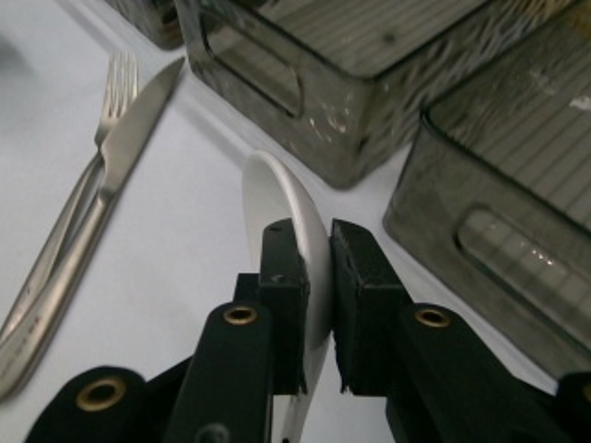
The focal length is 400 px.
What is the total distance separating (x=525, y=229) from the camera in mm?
140

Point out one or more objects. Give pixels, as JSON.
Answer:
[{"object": "white plastic spoon", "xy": [268, 191]}]

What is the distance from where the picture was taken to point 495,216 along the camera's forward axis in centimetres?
14.6

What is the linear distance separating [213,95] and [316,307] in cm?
21.7

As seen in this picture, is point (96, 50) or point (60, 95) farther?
point (96, 50)

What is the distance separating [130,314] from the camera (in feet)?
0.612

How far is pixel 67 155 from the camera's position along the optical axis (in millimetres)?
239

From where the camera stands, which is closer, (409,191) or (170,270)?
(409,191)

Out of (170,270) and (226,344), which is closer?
(226,344)

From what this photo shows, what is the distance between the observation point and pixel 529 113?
257 millimetres

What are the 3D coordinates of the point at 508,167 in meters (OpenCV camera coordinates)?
(0.121, -0.031, 0.234)

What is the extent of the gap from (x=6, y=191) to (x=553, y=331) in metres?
0.282

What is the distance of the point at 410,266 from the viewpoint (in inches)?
7.87

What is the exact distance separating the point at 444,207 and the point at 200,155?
143mm

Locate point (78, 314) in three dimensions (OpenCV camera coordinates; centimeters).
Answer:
(-10.4, 4.5, 18.6)

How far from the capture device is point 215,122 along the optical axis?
0.254m

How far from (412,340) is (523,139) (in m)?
0.226

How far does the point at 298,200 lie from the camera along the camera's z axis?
98mm
